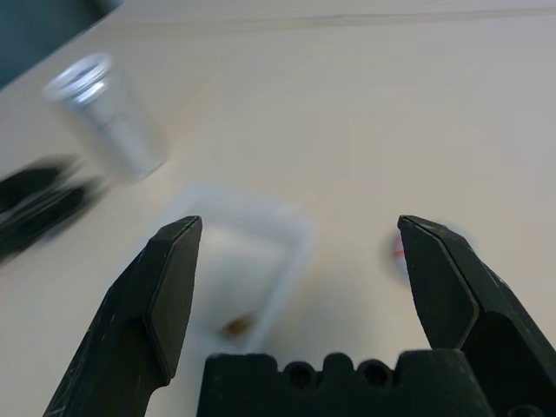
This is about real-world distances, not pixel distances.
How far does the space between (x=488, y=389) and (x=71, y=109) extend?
14.23 inches

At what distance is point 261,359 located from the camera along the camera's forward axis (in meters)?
0.065

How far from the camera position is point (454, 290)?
88 millimetres

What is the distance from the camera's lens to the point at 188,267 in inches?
4.58

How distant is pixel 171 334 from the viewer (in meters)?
0.098

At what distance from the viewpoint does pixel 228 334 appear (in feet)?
0.789

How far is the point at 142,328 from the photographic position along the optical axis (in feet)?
0.276

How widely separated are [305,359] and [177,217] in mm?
184

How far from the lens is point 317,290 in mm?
245

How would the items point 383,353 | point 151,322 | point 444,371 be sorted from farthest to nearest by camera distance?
point 383,353, point 151,322, point 444,371

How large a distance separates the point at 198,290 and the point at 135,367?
0.191 m

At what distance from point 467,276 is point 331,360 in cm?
4.5

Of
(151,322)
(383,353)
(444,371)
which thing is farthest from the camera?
(383,353)

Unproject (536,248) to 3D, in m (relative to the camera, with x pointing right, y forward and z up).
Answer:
(0.172, 0.222, -0.026)

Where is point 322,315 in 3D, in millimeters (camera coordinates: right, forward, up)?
(33, 232, -73)

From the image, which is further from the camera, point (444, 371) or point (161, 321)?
point (161, 321)

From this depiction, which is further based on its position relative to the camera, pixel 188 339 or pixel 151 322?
pixel 188 339

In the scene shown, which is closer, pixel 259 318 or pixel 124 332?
pixel 124 332

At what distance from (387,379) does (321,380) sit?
0.012 m

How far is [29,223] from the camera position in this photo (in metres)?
0.343

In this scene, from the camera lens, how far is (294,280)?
25.4 centimetres

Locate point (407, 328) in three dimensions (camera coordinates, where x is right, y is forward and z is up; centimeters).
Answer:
(8.3, 21.2, -7.5)

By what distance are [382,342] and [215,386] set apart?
17.6 centimetres
